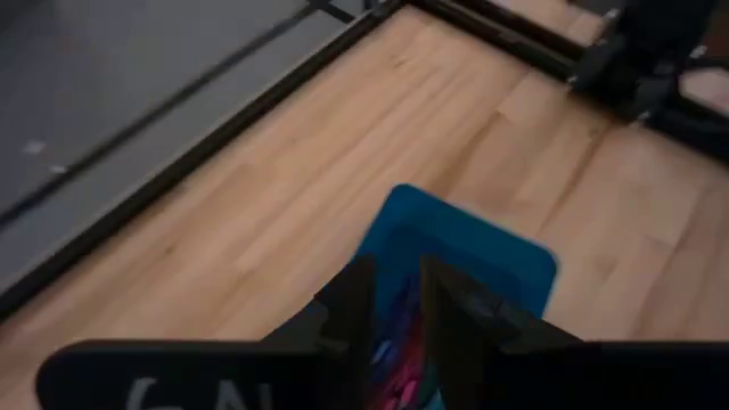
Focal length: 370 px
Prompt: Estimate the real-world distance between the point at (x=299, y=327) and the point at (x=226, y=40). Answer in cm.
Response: approximately 220.8 centimeters

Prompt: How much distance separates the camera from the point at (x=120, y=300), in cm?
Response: approximately 40.9 centimeters

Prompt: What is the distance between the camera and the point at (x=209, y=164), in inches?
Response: approximately 19.5 inches

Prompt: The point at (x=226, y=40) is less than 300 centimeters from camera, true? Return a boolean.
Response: true

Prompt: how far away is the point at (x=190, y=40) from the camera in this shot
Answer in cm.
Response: approximately 193.1 centimeters

